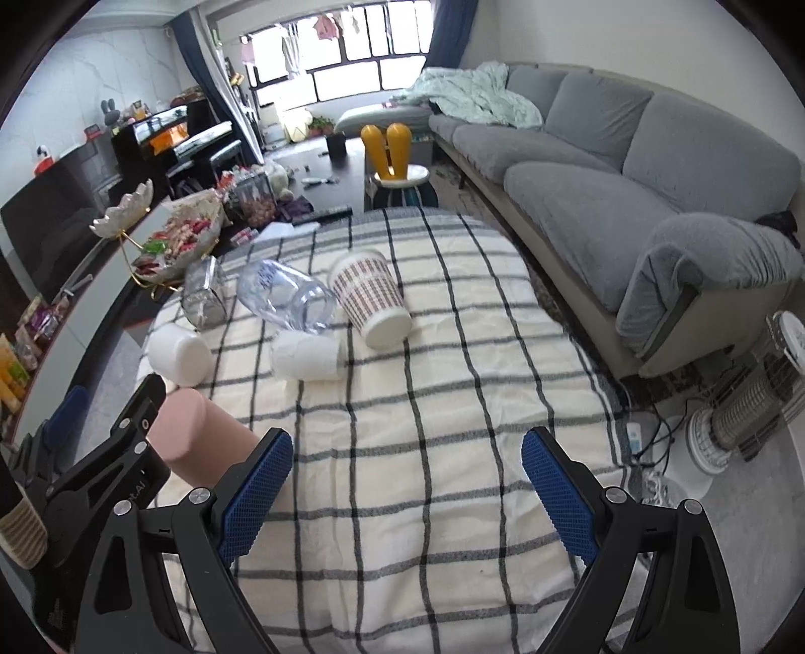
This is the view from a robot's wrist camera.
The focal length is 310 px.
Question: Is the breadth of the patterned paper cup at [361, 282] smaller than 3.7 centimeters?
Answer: No.

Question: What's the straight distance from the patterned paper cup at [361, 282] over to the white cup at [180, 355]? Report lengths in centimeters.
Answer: 22.0 centimeters.

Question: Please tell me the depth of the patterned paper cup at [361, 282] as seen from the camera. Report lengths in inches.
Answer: 12.0 inches.

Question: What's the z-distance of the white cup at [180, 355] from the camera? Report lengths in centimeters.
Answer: 27.6 centimeters.

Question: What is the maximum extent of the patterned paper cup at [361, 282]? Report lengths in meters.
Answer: 0.112 meters.

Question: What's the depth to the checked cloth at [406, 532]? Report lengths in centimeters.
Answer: 20.4 centimeters.

